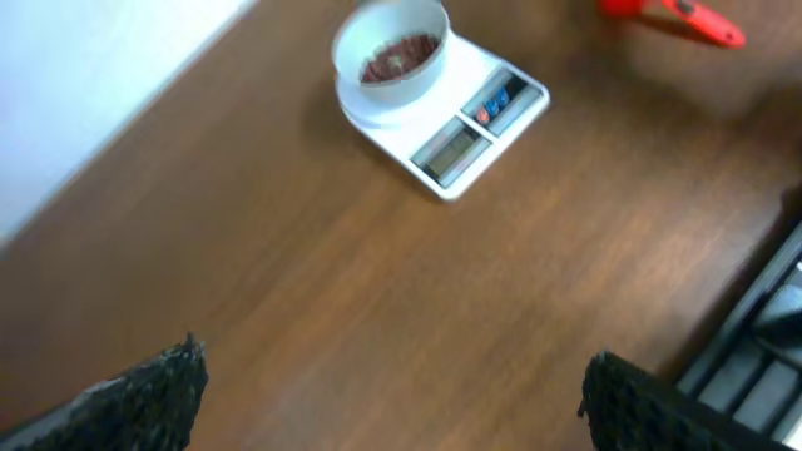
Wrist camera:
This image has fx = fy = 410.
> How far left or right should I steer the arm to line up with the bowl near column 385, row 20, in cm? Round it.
left: 2cm
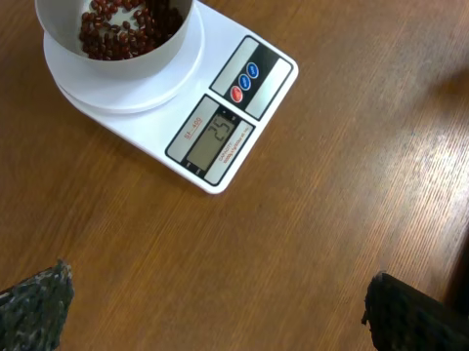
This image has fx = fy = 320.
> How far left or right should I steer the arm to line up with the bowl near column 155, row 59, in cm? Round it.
left: 5cm
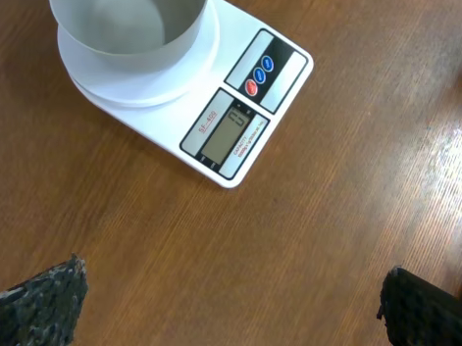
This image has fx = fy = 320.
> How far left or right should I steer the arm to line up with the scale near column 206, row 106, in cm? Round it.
left: 3cm
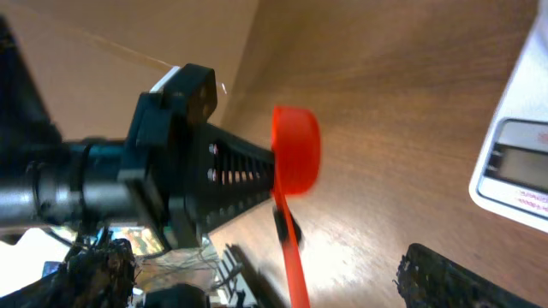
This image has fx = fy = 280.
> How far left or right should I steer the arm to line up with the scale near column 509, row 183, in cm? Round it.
right: 15cm
